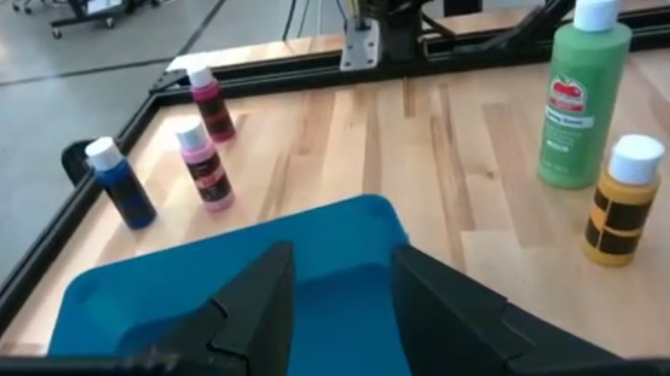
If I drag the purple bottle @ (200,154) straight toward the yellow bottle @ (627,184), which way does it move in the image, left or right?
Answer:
right
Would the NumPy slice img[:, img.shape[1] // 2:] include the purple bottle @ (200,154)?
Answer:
no
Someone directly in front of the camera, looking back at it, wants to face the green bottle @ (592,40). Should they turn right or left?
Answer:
left
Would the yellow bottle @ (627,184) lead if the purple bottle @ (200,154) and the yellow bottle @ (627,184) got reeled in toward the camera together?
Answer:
yes
